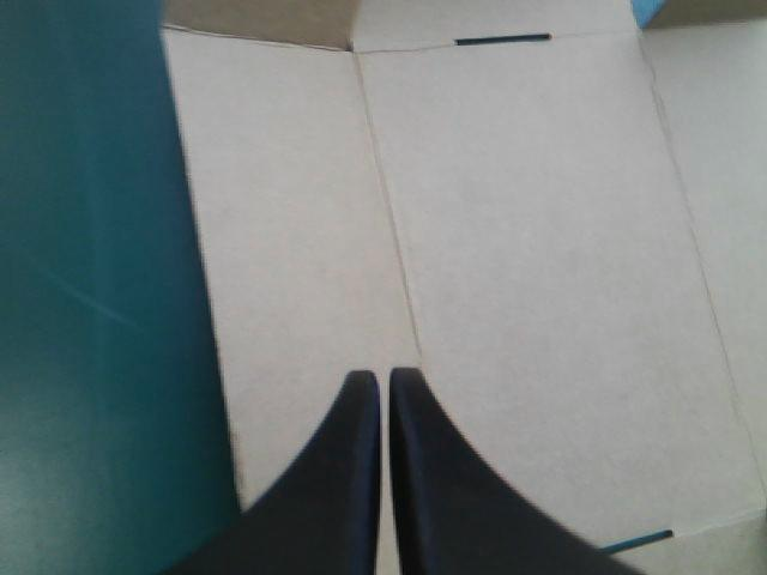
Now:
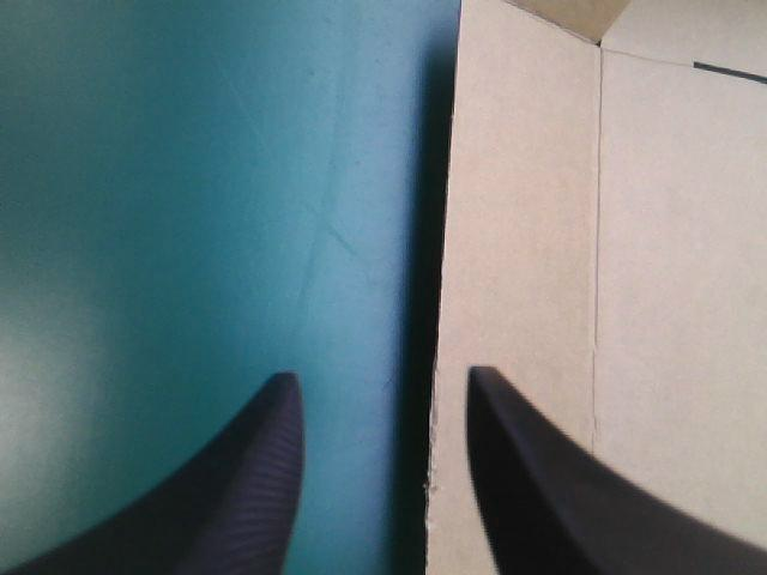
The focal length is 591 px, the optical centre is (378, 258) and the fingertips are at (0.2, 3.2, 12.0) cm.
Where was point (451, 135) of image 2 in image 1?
[193, 194]
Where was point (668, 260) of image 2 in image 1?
[476, 249]
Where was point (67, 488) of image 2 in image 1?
out of view
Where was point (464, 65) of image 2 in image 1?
[190, 117]
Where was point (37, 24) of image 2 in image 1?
out of view
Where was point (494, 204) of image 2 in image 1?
[263, 248]
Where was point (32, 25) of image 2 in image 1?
out of view
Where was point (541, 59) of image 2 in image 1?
[283, 84]
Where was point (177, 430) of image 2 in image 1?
out of view
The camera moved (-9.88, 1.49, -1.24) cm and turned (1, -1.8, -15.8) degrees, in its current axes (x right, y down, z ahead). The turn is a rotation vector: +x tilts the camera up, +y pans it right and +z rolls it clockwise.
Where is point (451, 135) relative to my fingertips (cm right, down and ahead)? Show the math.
Same point in image 1: (193, 194)
Lens distortion: small
Without the rotation = (193, 194) rotated by (-1, 1.8, 15.8) degrees = (236, 160)
Parallax in x = 236 - 451 = -215 px
Pixels from centre = 236 - 378 = -142 px
Depth = (focal length * move right - pixels from centre * move ahead) / parallax = (591 * (-9.88) - (-142) * (-1.24)) / (-215) = (-5839.08 - 176.08) / (-215) = -6015.16 / (-215) = 28.0 cm
Right of the camera = (x - centre x) * depth / focal length = (451 - 378) * 28.0 / 591 = 3.5 cm
Down from the camera = (y - centre y) * depth / focal length = (135 - 258) * 28.0 / 591 = -5.8 cm
From the fingertips = (right, down, depth) - fingertips = (3.5, -5.8, 28.0) - (0.2, 3.2, 12.0) = (3.3, -9.0, 16.0) cm
If I closed now, would that point be between the fingertips? no
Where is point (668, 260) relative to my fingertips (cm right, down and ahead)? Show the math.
Same point in image 1: (476, 249)
Lens distortion: small
Without the rotation = (476, 249) rotated by (-1, 1.8, 15.8) degrees = (492, 289)
Parallax in x = 492 - 668 = -176 px
Pixels from centre = 492 - 378 = 114 px
Depth = (focal length * move right - pixels from centre * move ahead) / parallax = (591 * (-9.88) - 114 * (-1.24)) / (-176) = (-5839.08 - (-141.36)) / (-176) = -5697.72 / (-176) = 32.4 cm
Right of the camera ~ 15.7 cm
Down from the camera ~ 0.1 cm
From the fingertips = (right, down, depth) - fingertips = (15.7, 0.1, 32.4) - (0.2, 3.2, 12.0) = (15.5, -3.1, 20.4) cm
If I closed now, would that point be between the fingertips? no
